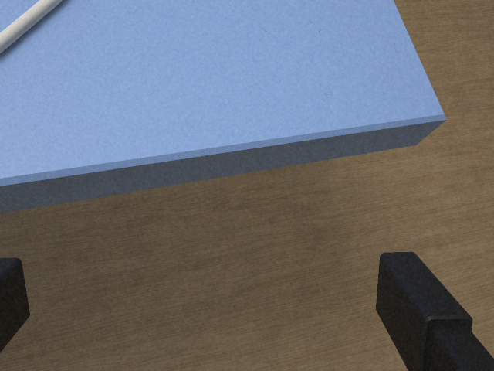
**Question:** Estimate how far point (167, 106) sits to the left or right of the gripper tips. A rough figure will do.
**Answer:** Looks like 18 mm to the left.

**Question:** For a straight-on approach to point (163, 3), what lateral and vertical repositioning does the gripper need first? A rough figure will do.
**Answer:** 23 mm to the left and 81 mm up in the gripper frame.

**Question:** How far ahead of the fingertips, along the approach axis, is point (167, 106)? A rough figure will do.
**Answer:** Around 68 mm forward.

